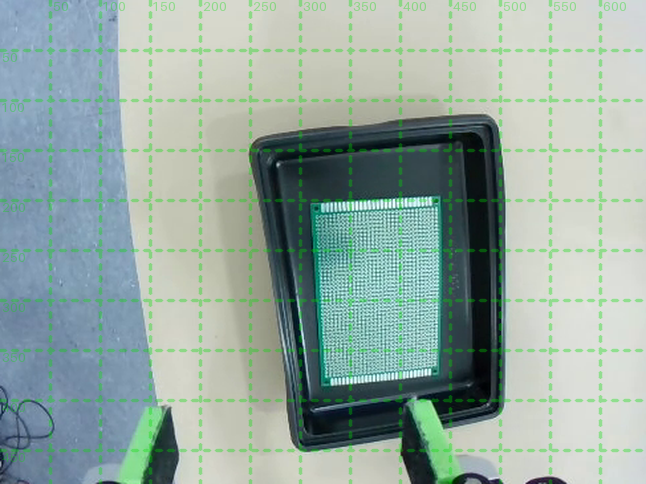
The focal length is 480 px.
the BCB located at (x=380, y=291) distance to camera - 293 mm
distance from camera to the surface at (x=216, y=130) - 269 mm
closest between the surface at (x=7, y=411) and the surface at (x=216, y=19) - The surface at (x=216, y=19)
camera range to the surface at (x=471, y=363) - 307 mm
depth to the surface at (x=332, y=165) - 275 mm
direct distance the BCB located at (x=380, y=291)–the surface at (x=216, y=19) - 191 mm
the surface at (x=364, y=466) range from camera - 320 mm
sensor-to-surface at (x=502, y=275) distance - 269 mm
